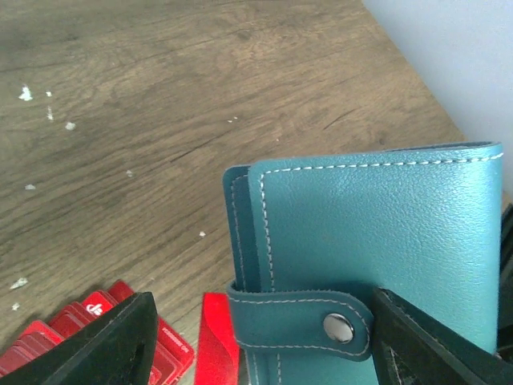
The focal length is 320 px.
How far left/right, up/down and in/out from the fingertips is the teal-blue leather card holder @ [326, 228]?
Options: right: 17 mm, then up: 28 mm, then forward: 1 mm | right: 17 mm, then down: 28 mm, then forward: 1 mm
right: 17 mm, then up: 28 mm, then forward: 1 mm
From this vantage point, how far off is the snap stud?
Options: 87 mm | 57 mm | 131 mm
87 mm
hmm, the snap stud... left of my hand or right?
Options: right | left
right
